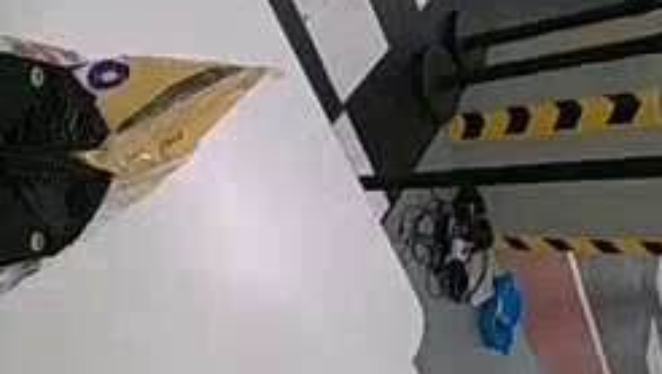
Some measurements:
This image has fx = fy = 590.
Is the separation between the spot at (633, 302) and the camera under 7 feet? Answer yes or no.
no
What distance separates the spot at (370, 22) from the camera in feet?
6.9 feet
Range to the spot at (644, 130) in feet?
7.0 feet
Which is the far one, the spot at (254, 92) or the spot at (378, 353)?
the spot at (378, 353)
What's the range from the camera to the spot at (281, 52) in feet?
1.9 feet
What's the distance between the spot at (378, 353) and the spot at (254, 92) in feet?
1.1 feet
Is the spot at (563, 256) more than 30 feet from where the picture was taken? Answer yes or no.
no
